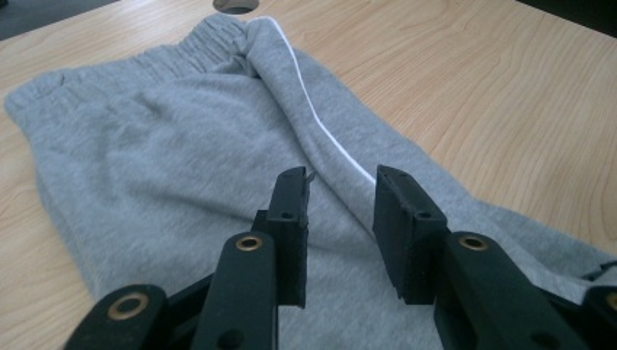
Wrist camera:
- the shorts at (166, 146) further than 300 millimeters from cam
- no
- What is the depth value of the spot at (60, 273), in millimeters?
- 168 millimeters
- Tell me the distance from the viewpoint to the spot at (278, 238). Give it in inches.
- 3.0 inches
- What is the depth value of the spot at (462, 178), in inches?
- 8.6 inches
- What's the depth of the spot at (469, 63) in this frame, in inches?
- 11.8 inches
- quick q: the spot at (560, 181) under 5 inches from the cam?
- no
